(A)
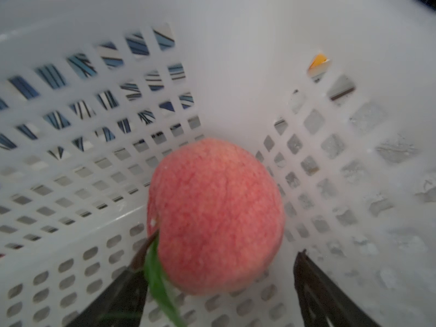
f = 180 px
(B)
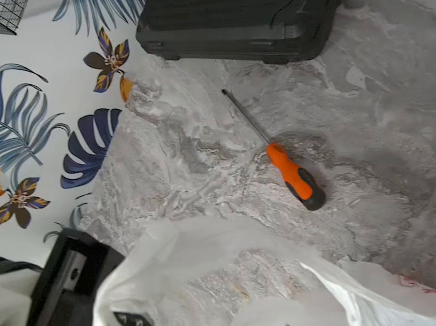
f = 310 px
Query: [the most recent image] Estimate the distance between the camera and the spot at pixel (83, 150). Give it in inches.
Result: 28.3 in
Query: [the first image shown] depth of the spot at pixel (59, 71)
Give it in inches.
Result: 3.3 in
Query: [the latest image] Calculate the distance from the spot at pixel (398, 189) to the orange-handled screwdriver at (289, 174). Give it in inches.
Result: 4.8 in
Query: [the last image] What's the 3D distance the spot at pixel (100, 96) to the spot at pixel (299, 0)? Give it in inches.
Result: 19.0 in
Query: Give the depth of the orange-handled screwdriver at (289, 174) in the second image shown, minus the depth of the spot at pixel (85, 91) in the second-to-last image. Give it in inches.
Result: 13.2 in
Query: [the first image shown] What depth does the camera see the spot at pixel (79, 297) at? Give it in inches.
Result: 4.7 in
